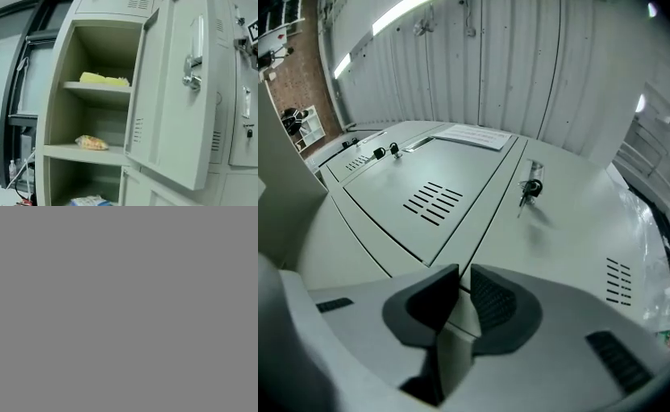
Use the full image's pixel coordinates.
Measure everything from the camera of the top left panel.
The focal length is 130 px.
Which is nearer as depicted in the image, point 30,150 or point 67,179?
point 67,179

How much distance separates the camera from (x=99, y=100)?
2.027ft

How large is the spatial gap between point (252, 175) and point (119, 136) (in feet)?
2.180

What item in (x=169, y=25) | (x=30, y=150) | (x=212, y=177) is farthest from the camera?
(x=30, y=150)

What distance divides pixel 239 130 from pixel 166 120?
12.70 inches

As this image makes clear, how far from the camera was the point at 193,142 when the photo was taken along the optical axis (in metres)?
0.146

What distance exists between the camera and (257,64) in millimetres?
341

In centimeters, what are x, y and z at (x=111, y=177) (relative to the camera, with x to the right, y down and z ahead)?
(-11.2, 41.9, 69.4)

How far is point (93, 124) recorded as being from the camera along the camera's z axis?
2.520 feet

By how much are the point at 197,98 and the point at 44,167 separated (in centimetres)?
43.8

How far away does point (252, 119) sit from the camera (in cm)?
35.8

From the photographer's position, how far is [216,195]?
30.7cm

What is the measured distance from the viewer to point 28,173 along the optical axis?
2.277 feet

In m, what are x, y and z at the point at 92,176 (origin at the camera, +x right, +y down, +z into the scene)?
(-0.223, 0.411, 0.694)

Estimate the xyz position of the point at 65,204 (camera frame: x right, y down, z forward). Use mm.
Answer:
(-256, 358, 395)

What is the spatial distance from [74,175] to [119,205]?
16.21 inches

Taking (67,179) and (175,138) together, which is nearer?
(175,138)

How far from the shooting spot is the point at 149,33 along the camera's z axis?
42.1 centimetres

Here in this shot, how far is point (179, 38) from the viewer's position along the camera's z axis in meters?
0.249

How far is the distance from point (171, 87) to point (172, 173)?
146 mm

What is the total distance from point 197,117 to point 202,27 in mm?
138

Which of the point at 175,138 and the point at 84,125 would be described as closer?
the point at 175,138

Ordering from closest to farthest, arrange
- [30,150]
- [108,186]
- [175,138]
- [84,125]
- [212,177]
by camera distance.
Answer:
[175,138] < [212,177] < [108,186] < [84,125] < [30,150]
